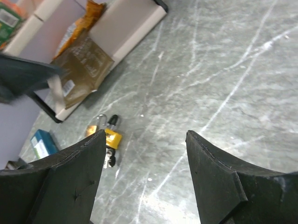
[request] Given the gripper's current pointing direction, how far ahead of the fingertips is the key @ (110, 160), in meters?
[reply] Depth-wise, along the approach, the key @ (110, 160) lies in front of the fingers by 0.095 m.
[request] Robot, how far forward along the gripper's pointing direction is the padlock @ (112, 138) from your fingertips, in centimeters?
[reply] Depth-wise, along the approach, the padlock @ (112, 138) lies in front of the fingers by 13.7 cm.
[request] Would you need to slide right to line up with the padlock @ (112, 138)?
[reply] No
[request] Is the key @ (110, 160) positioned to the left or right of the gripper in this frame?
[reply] With the gripper as reference, the key @ (110, 160) sits to the left.
